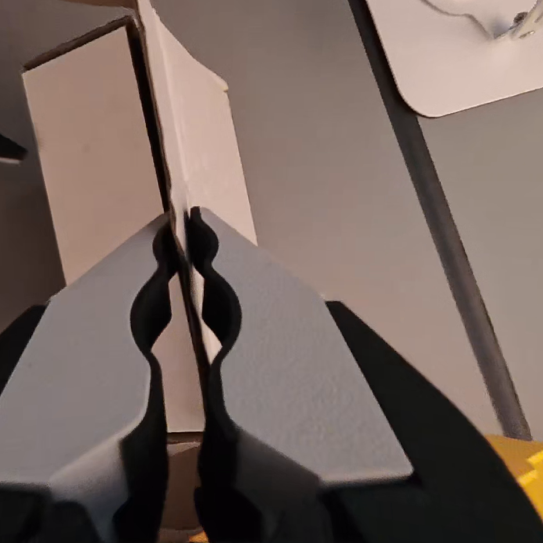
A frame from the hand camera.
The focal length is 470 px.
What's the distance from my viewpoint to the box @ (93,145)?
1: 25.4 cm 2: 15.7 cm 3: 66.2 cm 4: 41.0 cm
2
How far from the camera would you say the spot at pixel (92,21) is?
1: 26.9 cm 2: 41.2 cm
1
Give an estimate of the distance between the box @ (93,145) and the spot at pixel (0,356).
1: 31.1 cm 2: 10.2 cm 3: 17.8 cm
2
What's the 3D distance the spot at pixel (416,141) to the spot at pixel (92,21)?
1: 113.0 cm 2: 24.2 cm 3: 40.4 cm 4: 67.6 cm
2
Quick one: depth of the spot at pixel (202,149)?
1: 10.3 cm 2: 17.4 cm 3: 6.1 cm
2
